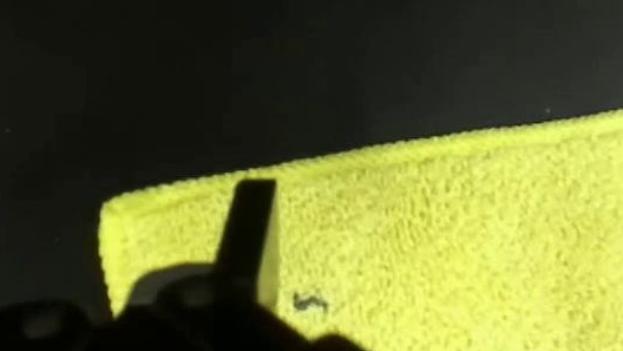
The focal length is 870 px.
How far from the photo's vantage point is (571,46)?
0.230 m

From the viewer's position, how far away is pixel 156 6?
0.681 ft

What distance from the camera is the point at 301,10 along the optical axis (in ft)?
0.704

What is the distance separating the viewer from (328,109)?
0.717 feet

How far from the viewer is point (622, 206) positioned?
0.234m

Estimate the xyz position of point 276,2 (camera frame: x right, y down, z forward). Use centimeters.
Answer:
(-0.9, -4.3, 21.3)

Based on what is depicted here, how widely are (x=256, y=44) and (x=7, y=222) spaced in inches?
2.82

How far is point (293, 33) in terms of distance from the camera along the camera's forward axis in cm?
21.5

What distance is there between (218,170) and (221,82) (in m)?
0.022

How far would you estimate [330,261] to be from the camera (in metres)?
0.220

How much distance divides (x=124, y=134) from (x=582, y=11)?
125mm

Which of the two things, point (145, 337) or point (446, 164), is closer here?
point (145, 337)

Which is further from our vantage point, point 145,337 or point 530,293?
point 530,293

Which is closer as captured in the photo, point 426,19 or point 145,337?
point 145,337

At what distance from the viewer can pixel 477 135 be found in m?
0.226

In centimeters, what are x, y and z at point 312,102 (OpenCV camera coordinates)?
(0.0, -1.9, 21.8)

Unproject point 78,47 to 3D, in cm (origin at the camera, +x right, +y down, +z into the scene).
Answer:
(-5.5, -3.0, 20.5)

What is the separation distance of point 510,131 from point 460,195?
0.022 m

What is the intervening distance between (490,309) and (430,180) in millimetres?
37

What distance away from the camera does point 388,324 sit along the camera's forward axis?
223 mm

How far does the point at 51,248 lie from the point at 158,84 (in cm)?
4.6
